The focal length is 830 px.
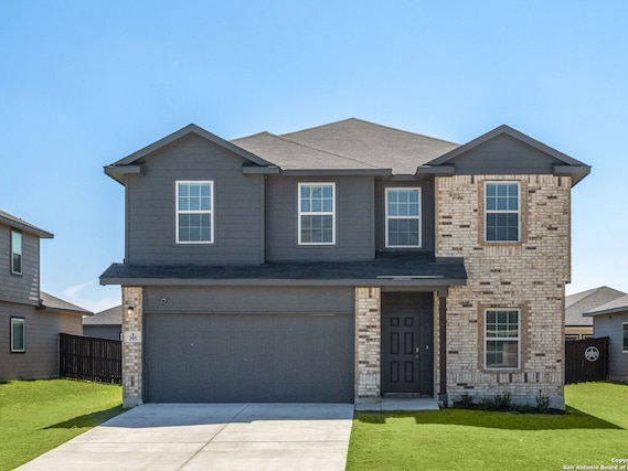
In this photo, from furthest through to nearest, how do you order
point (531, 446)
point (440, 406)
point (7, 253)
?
point (7, 253) > point (440, 406) > point (531, 446)

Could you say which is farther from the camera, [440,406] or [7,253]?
[7,253]

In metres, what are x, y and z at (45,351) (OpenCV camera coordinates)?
(-9.41, 4.07, 29.02)

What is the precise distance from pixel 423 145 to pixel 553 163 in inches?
172

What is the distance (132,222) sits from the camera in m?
18.7

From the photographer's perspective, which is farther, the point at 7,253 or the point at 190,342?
the point at 7,253

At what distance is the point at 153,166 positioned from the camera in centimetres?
1874

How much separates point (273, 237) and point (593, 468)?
9.36 meters

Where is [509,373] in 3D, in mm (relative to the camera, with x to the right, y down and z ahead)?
(4254, 3005, 18127)

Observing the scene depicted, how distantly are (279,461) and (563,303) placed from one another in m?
8.67

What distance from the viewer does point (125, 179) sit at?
18.9 meters

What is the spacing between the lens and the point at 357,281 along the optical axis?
1750 centimetres

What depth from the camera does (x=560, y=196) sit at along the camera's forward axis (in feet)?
60.4

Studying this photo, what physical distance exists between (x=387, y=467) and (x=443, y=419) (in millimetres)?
4358

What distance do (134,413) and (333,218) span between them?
607cm

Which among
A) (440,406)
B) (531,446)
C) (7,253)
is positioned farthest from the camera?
(7,253)

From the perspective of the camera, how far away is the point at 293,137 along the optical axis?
2245cm

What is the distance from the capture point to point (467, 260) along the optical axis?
18.3 m

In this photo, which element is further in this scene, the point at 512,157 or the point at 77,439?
the point at 512,157

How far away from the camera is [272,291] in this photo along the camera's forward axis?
59.3ft

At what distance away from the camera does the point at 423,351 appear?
753 inches

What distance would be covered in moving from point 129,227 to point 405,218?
20.7 feet

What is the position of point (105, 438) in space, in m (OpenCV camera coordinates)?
(-3.58, 3.49, 14.22)
